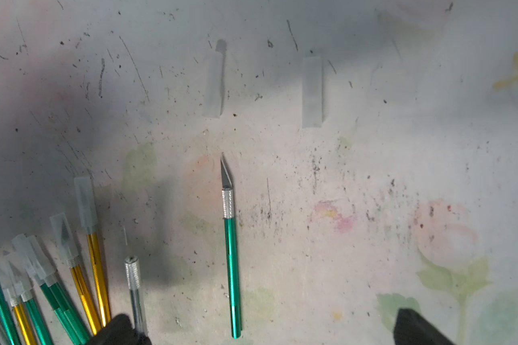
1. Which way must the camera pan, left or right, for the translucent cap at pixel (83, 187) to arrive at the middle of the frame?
left
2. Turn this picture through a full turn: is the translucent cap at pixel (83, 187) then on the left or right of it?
left
